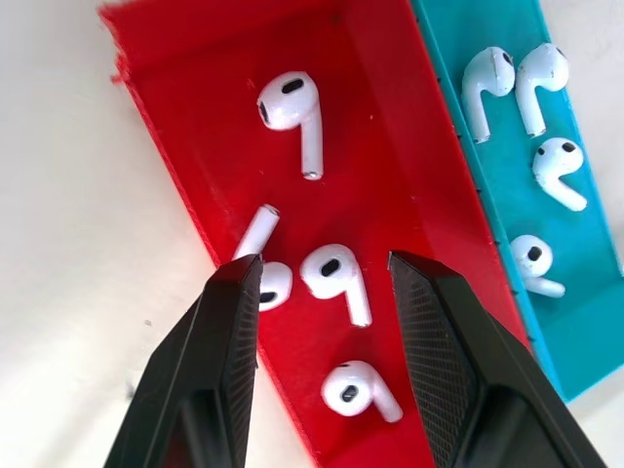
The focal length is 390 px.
Quick one: depth of pixel x=304, y=150 (cm)? Answer: 12.1 centimetres
The earbuds at x=336, y=281 from pixel x=236, y=95, distance (cm)? Answer: 6.6 centimetres
What's the z-distance of the earbuds at x=336, y=281 from the camera (cm)? Answer: 12.3 centimetres
Need the farther of pixel x=423, y=296 and pixel x=347, y=215 from the camera. Answer: Pixel x=347, y=215
